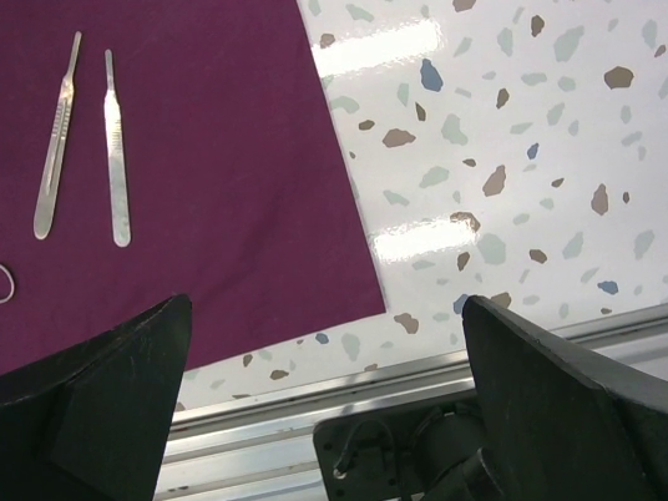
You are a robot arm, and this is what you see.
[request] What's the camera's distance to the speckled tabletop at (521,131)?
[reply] approximately 32.4 centimeters
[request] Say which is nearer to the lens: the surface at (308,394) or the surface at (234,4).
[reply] the surface at (234,4)
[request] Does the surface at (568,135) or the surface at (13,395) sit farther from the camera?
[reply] the surface at (568,135)
